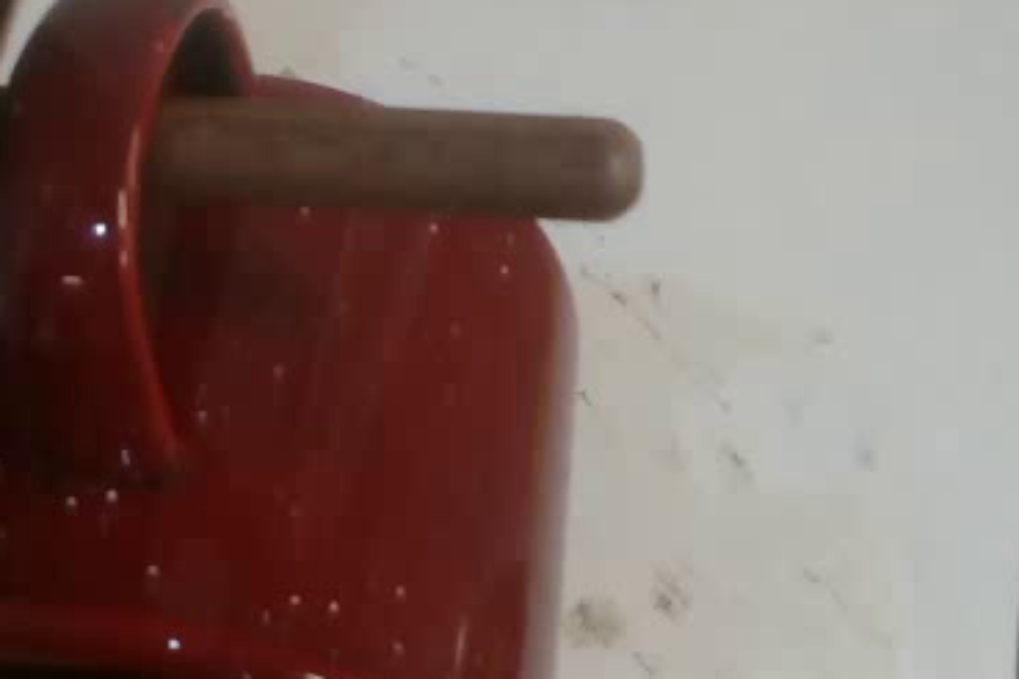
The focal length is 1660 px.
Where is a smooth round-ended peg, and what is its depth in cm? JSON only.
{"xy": [396, 169], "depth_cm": 14.8}
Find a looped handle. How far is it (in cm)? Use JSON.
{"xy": [78, 202], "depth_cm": 14.7}
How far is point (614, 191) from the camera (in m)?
0.14
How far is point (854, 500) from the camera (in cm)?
36.9
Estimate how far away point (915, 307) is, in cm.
41.1
